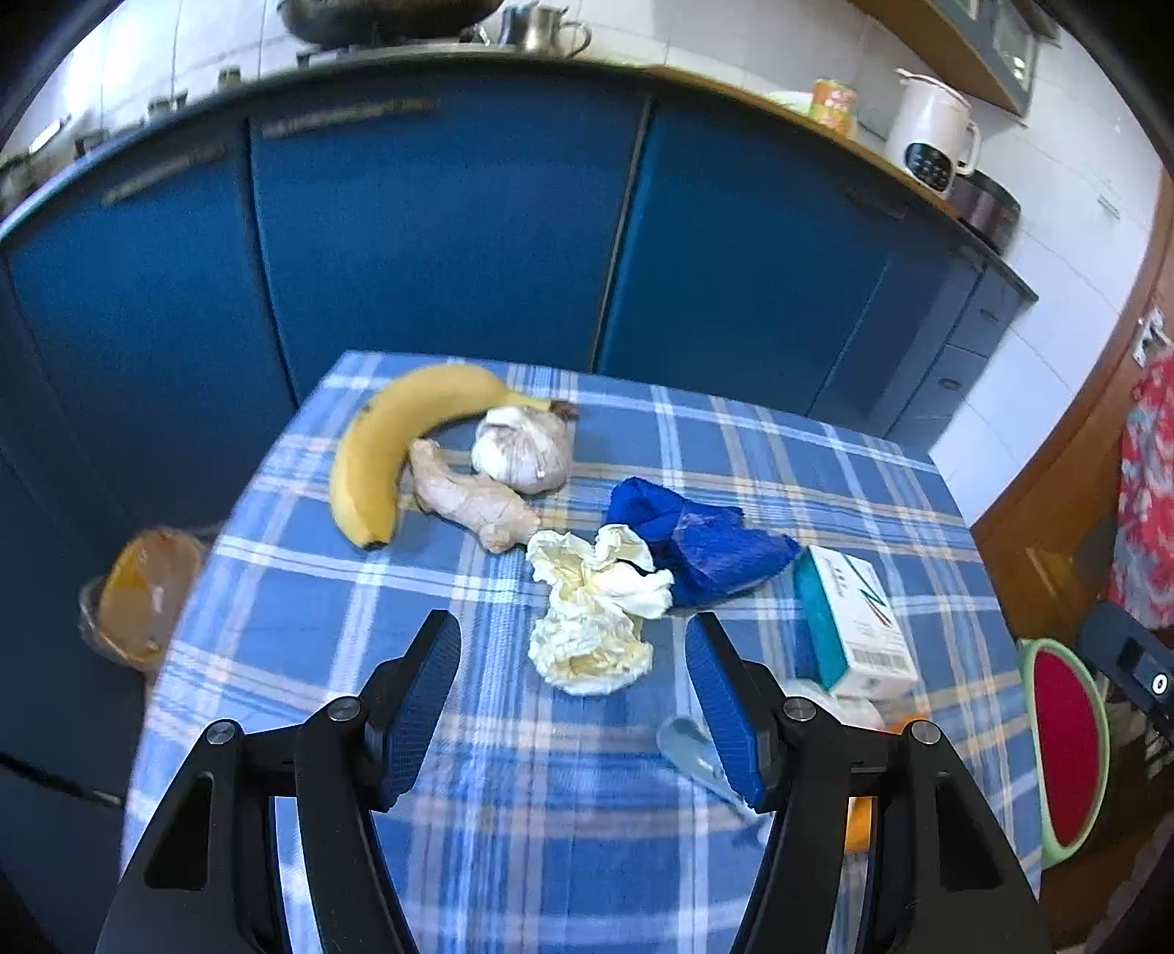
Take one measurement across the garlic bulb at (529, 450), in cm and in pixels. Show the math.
Actual size ≈ 5.2 cm
Endpoints: (475, 441), (571, 458)
Size in the image = √((571 - 475)² + (458 - 441)²) = 97 px
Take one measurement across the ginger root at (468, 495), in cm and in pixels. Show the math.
Actual size ≈ 2.8 cm
Endpoints: (452, 521), (482, 474)
Size in the image = √((482 - 452)² + (521 - 474)²) = 56 px
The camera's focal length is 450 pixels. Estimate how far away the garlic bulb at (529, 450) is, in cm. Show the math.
Depth = focal length × actual size / size in the image = 450 × 5.2 / 97 = 24.1 cm
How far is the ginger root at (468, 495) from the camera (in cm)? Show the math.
Depth = focal length × actual size / size in the image = 450 × 2.8 / 56 = 22.5 cm
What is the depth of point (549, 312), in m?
0.484
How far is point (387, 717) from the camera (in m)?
0.072
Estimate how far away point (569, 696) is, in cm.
18.1
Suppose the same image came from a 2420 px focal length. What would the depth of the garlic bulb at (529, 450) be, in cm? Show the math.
Depth = focal length × actual size / size in the image = 2420 × 5.2 / 97 = 129.7 cm
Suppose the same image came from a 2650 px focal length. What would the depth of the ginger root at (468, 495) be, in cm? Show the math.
Depth = focal length × actual size / size in the image = 2650 × 2.8 / 56 = 132.5 cm
